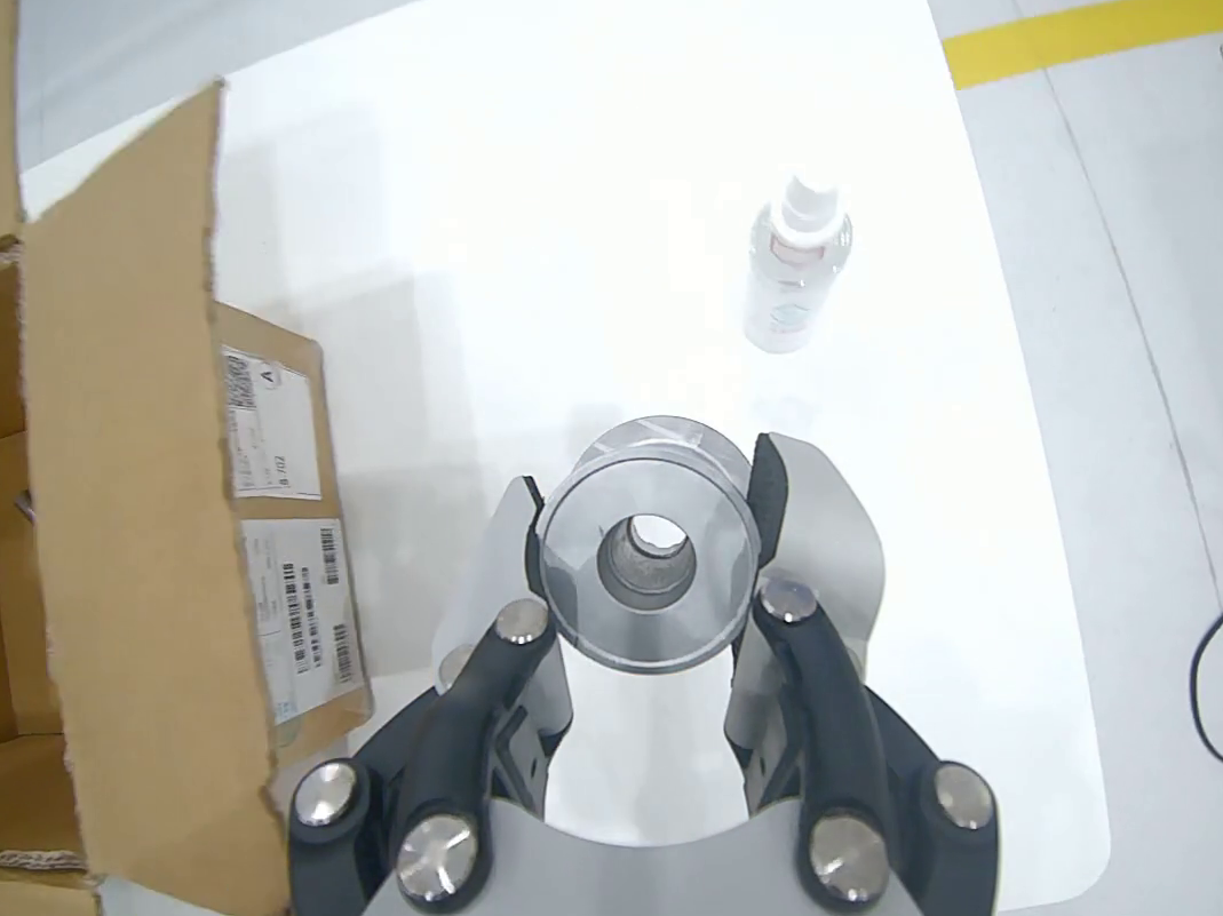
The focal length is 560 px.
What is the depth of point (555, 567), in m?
0.106
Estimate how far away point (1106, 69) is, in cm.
85.2
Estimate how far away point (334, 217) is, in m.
0.345
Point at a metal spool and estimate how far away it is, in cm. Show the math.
Location: (642, 567)
Edge pixels: (540, 553), (758, 537)
Span in the image = √((758 - 540)² + (553 - 537)²) = 219 px
Physical span ≈ 4.1 cm
Depth = focal length · physical span / span in the image = 560 · 4.1 / 219 = 10.5 cm
